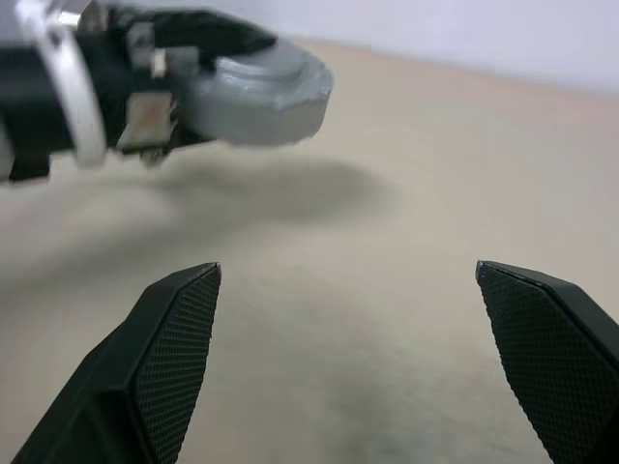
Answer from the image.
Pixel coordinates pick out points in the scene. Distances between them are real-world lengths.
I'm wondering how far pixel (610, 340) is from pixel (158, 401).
about 7.7cm
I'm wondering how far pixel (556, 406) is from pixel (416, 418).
about 9.9cm
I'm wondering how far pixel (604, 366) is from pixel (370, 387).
about 12.3cm
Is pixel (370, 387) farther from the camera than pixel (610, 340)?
yes
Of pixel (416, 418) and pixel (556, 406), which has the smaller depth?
pixel (556, 406)
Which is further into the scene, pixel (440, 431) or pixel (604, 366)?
pixel (440, 431)
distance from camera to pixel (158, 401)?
about 6.4cm
